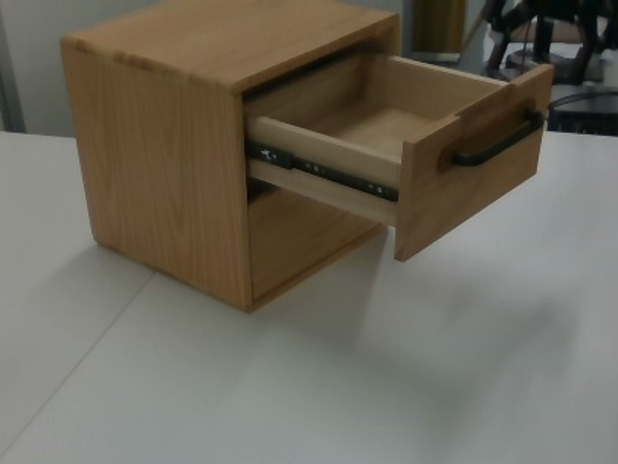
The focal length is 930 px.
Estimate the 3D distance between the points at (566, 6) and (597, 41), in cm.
5.4
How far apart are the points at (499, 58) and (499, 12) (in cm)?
4.9
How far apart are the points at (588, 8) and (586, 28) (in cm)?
2.1
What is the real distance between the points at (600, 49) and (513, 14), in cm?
10.2
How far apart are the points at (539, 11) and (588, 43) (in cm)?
6.9
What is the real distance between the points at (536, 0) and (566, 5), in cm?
3.2
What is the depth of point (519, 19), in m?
0.972
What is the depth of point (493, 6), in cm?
96.5
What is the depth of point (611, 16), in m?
0.986
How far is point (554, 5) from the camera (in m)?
0.965
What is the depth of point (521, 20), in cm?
97.3
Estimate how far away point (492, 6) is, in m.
0.969
